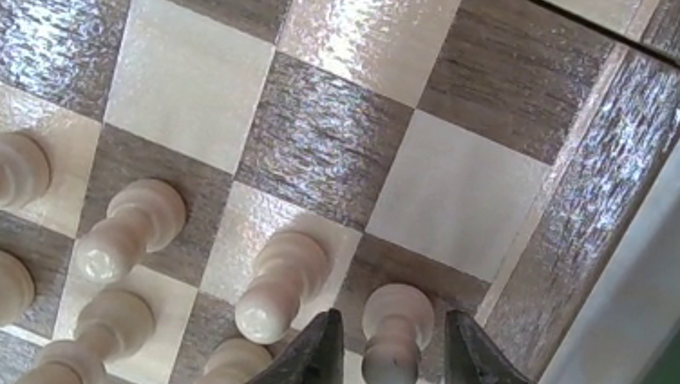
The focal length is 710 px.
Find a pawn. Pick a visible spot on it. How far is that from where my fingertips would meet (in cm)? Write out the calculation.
Where the fingertips would meet: at (394, 327), depth ≈ 14.9 cm
Pawn: at (145, 220), depth ≈ 14.6 cm
Ahead = object depth - fingertip depth = 14.6 - 14.9 = -0.3 cm
Right of the fingertips ≈ -5.1 cm
Down from the fingertips ≈ -2.2 cm
Total distance = sqrt(ahead^2 + right^2 + down^2) = sqrt((-0.3)^2 + (-5.1)^2 + (-2.2)^2) = 5.6 cm
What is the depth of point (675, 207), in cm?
17.6
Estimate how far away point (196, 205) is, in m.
0.16
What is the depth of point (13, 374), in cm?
18.1
